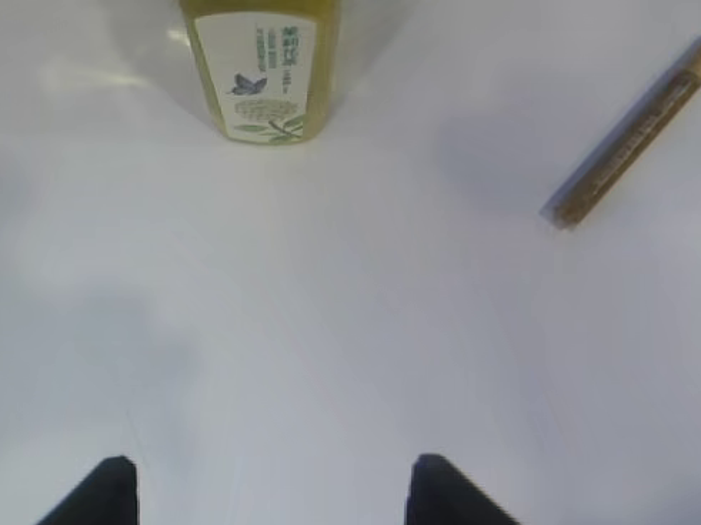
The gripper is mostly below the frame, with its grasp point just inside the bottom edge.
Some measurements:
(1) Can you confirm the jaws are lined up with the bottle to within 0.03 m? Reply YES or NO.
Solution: NO.
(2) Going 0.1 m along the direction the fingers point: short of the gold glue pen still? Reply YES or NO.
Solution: YES.
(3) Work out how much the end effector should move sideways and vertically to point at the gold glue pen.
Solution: Lining the jaws up with the gold glue pen requires a translation of 0.165 m right and 0.013 m up.
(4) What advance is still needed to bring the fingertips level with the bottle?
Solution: Only counting the approach direction, the bottle is forward of the fingertip plane by 0.181 m.
